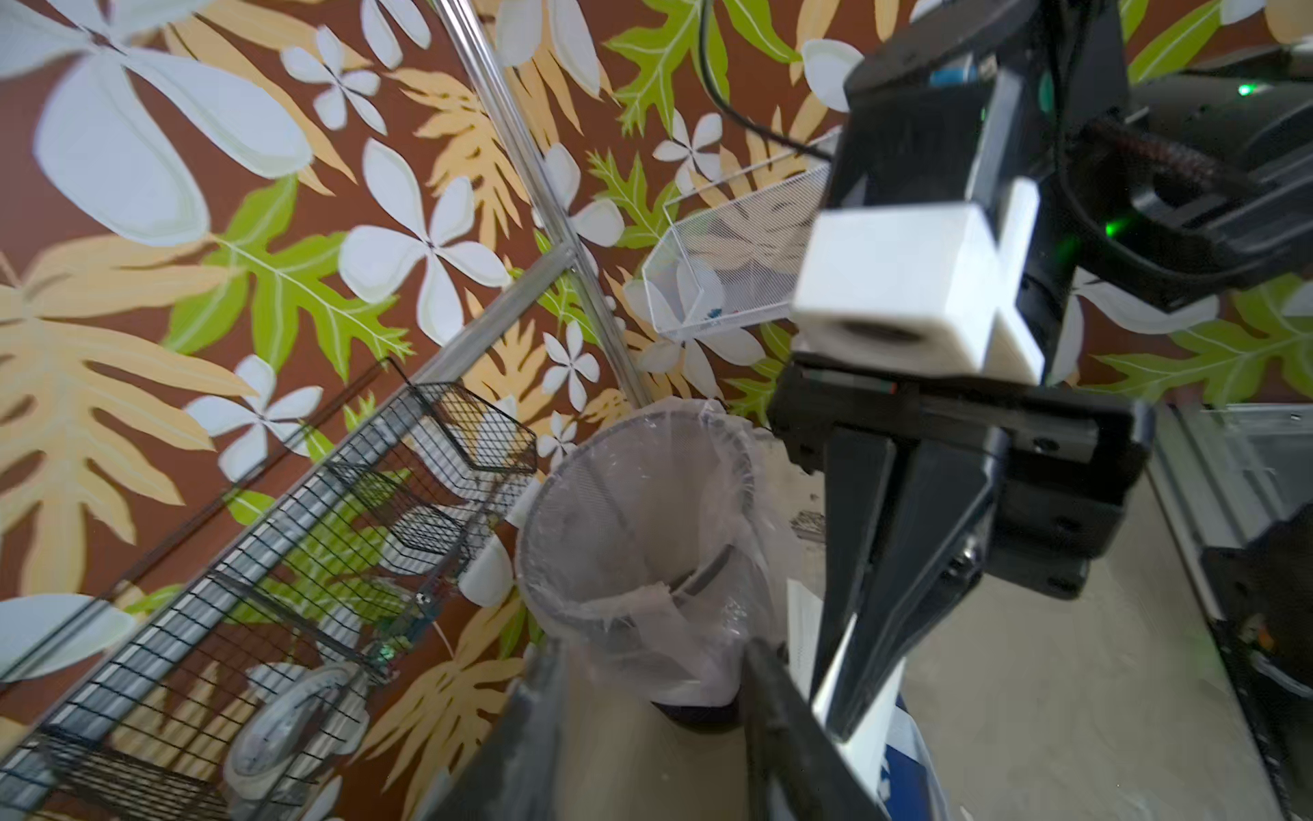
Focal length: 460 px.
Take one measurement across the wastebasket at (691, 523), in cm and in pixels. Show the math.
Physical span ≈ 21.8 cm
Edges: (589, 657), (755, 440)
Apparent span = √((755 - 589)² + (657 - 440)²) = 273 px
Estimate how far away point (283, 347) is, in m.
0.44
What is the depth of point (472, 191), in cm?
63.5
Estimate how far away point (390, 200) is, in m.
0.54
